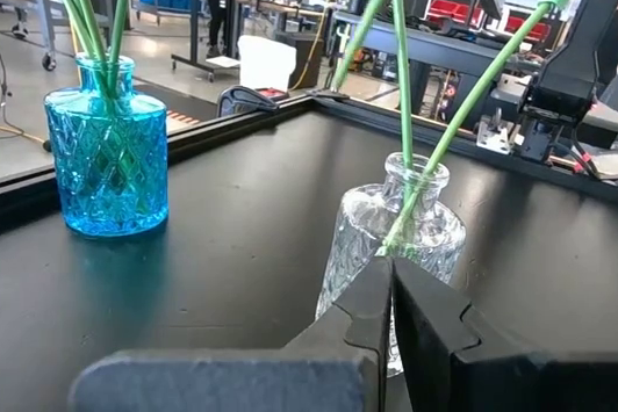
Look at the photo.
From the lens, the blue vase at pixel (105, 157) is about 22 cm away.
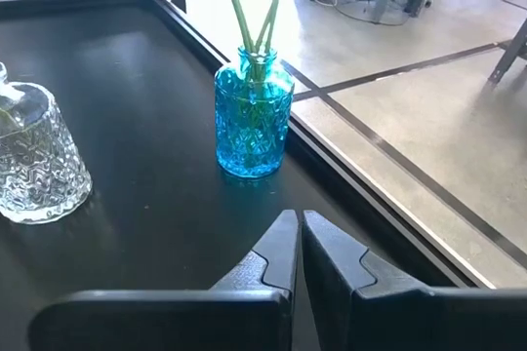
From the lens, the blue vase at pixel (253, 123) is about 25 cm away.
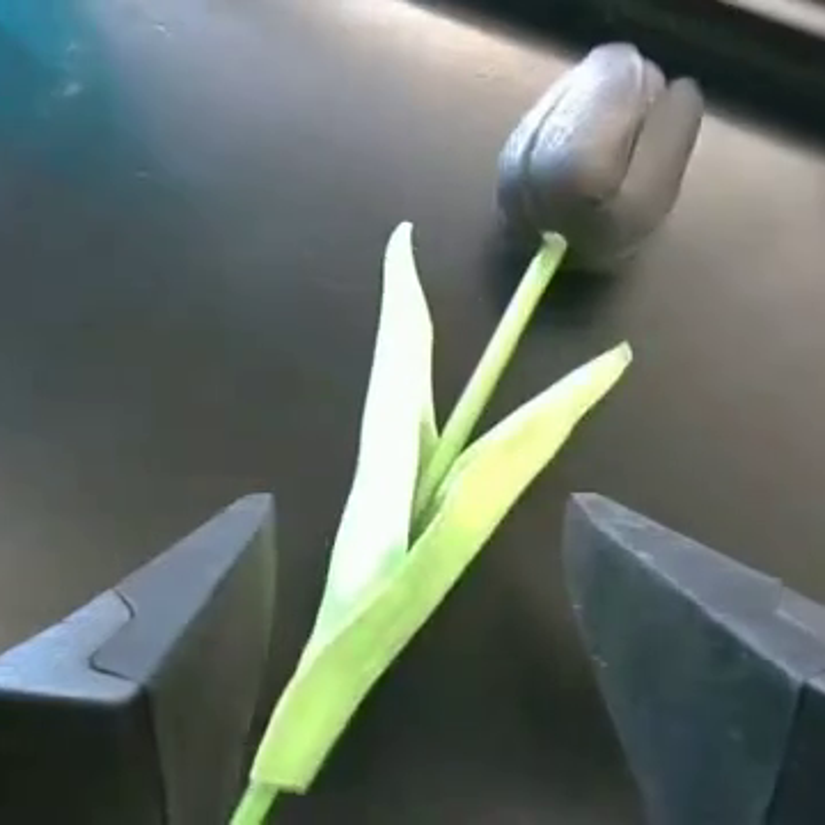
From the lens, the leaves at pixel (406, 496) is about 13 cm away.
